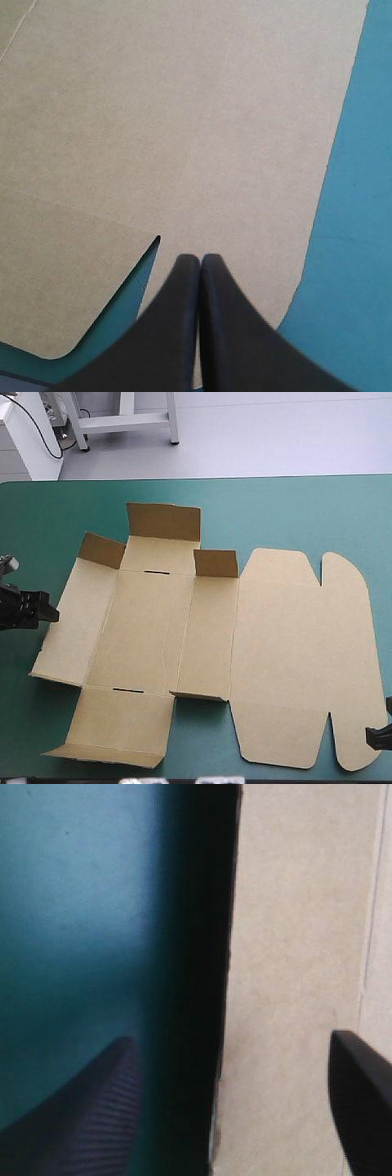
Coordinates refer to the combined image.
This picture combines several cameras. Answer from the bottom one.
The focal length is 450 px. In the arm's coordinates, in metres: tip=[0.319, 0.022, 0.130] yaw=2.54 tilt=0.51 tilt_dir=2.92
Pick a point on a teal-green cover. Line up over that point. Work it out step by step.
Teal-green cover: pixel (33, 888)
Spot straight below the gripper: (162, 1008)
Offset right in the image ≈ -0.040 m
Offset up in the image ≈ 0.046 m
Image right, in the arm's axes = (cos(yaw), sin(yaw)) = (cos(2.54), sin(2.54)) = (-0.824, 0.566)
Image up, in the arm's axes = (-sin(yaw), cos(yaw)) = (-0.566, -0.824)
Move = offset right × image right + offset up × image up = -0.040 × (-0.824, 0.566) + 0.046 × (-0.566, -0.824) = (0.007, -0.061) m
Target = tip + move = (0.319, 0.022) + (0.007, -0.061) = (0.326, -0.039) m
Distance to move = √(0.007² + (-0.061)²) = 0.061 m
Lined up before the move (within 0.02 m)? 0.061 ≥ 0.02, so no
